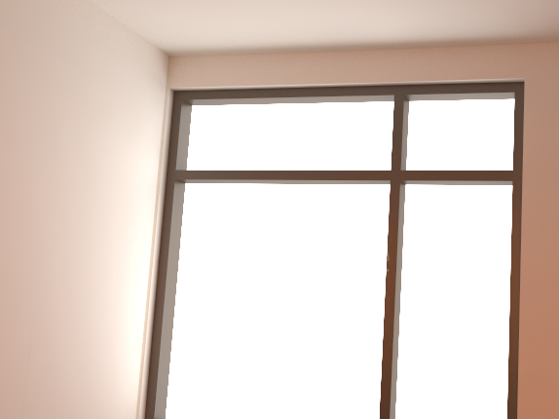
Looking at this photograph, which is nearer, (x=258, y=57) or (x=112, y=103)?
(x=112, y=103)

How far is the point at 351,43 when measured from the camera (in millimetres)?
5209

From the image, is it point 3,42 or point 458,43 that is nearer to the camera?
point 3,42

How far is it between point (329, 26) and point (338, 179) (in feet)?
3.12

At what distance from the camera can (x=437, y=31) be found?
488 cm

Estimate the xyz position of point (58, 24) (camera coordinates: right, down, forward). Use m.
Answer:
(-1.14, -0.96, 4.59)

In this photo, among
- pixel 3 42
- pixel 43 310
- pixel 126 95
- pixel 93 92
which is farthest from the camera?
pixel 126 95

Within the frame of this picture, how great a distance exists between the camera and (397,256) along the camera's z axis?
5.15 m

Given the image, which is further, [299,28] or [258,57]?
[258,57]

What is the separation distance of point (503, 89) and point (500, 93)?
0.11ft

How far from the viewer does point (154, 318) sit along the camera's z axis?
5633 mm

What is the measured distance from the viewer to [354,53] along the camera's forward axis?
17.5 ft

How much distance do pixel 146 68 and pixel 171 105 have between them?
15.7 inches

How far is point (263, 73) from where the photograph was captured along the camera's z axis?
18.2 feet

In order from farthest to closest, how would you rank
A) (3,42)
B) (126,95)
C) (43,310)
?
(126,95) → (43,310) → (3,42)

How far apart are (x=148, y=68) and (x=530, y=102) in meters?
2.36

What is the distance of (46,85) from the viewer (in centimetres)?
450

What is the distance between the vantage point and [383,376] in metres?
5.05

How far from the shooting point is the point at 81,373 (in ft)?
16.0

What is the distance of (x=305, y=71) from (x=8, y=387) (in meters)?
2.52

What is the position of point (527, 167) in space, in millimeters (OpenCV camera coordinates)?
(1421, -243, 4849)

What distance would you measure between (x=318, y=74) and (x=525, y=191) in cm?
149

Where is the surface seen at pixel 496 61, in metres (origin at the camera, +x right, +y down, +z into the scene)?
(1.28, -0.87, 5.01)
